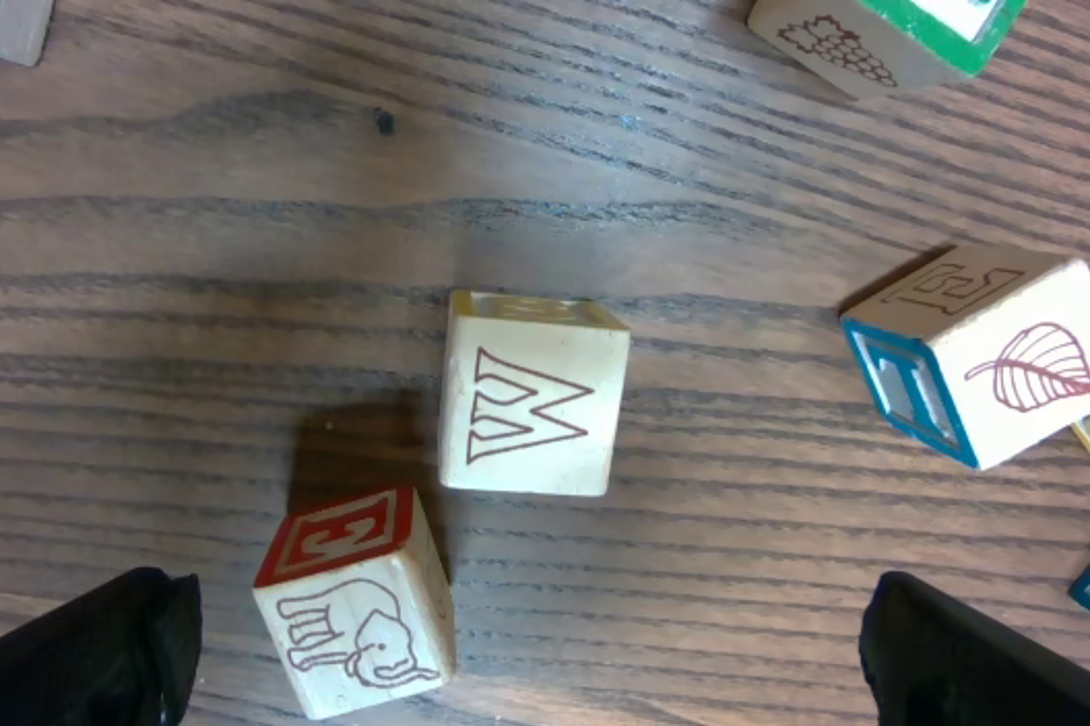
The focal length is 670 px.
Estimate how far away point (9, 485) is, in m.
0.140
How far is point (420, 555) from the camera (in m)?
0.126
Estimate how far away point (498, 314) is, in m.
0.115
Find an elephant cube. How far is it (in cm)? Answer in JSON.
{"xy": [356, 603], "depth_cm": 12.0}
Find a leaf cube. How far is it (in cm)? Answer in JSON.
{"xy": [979, 355], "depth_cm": 11.8}
